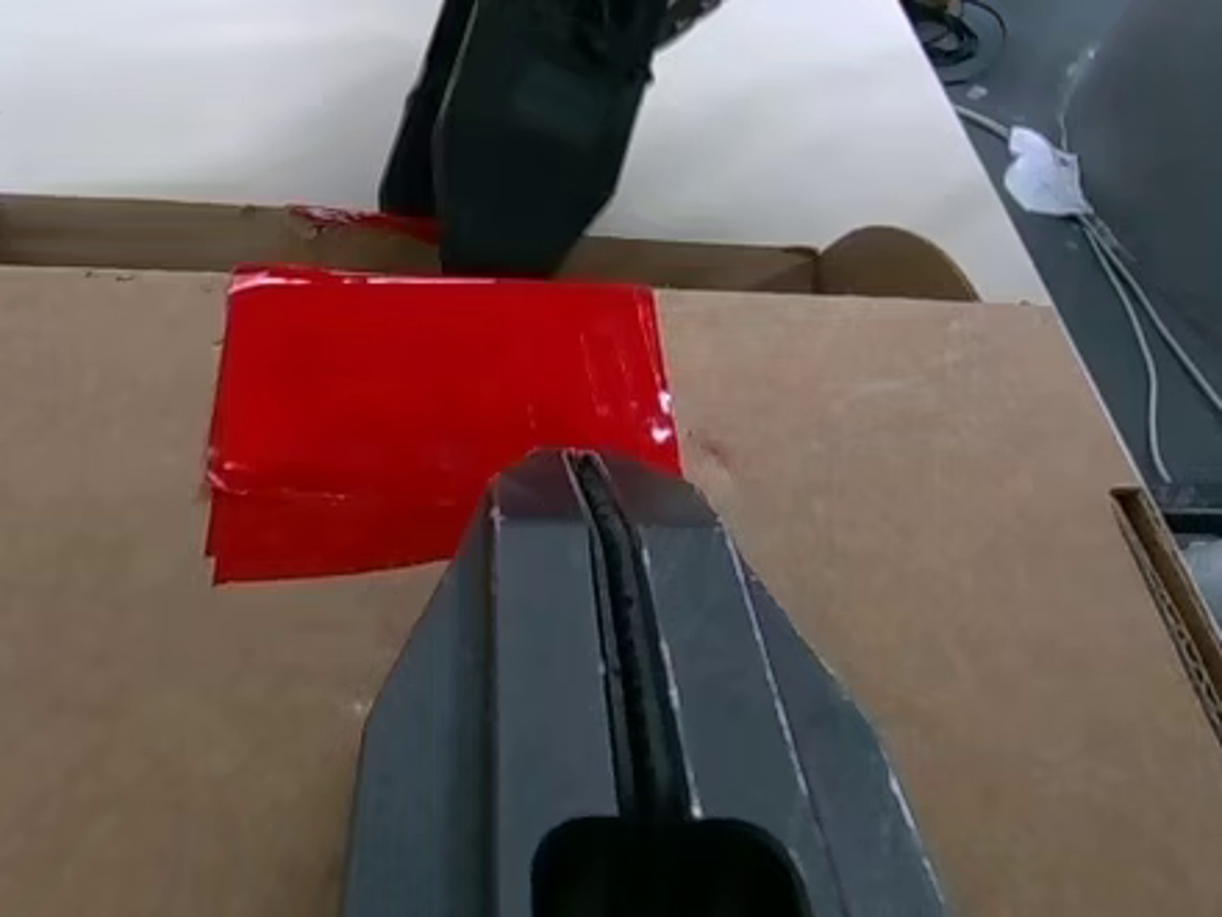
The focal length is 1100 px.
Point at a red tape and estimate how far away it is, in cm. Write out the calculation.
Pixel: (379, 395)
Endpoints: (213, 427), (670, 400)
Apparent span = √((670 − 213)² + (427 − 400)²) = 458 px
Actual span ≈ 4.6 cm
Distance = focal length × actual span ÷ apparent span = 1100 × 4.6 ÷ 458 = 11.0 cm
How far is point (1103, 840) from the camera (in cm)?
9.0
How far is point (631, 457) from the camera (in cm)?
9.9
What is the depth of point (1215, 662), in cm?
10.2
